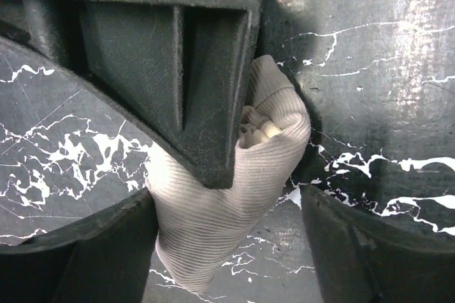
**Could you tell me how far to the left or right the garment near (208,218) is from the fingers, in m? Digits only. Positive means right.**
-0.010

